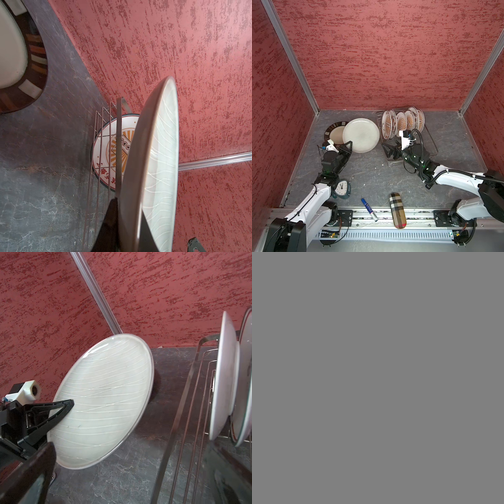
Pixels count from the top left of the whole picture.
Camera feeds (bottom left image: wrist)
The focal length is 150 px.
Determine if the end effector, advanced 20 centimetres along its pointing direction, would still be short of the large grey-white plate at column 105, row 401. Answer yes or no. no
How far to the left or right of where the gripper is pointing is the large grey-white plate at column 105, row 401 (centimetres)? left 3.2 centimetres
